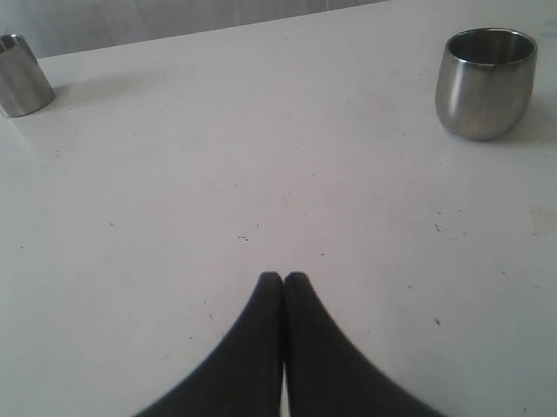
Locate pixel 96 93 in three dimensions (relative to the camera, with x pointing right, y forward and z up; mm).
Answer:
(-238, 560, 151)

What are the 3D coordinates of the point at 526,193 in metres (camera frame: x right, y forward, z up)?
(0.182, 0.319, 0.011)

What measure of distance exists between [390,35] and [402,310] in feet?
1.414

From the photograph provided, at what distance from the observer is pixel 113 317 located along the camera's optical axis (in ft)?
0.928

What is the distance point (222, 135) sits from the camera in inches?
17.25

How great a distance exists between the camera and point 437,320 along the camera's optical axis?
0.823ft

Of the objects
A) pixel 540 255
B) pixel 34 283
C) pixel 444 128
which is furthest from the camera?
pixel 444 128

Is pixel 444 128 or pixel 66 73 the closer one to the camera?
pixel 444 128

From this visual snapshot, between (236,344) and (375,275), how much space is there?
0.211m

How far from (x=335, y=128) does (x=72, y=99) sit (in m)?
0.360

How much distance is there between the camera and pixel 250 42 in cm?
62.3

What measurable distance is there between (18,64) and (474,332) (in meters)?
0.546

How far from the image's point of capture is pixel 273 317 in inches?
3.61

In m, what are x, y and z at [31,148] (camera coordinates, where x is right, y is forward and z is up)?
(-0.269, 0.471, 0.066)

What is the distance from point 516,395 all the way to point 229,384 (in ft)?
0.660

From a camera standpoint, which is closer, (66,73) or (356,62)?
(356,62)

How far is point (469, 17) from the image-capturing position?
569 millimetres

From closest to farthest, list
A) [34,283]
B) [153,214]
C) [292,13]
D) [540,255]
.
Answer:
[540,255], [34,283], [153,214], [292,13]

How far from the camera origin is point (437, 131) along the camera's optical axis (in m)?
0.392

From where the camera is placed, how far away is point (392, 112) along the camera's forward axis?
0.426 meters

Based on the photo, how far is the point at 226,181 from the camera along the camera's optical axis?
0.377 meters

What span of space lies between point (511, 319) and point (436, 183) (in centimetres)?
12.5

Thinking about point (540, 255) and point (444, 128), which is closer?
point (540, 255)
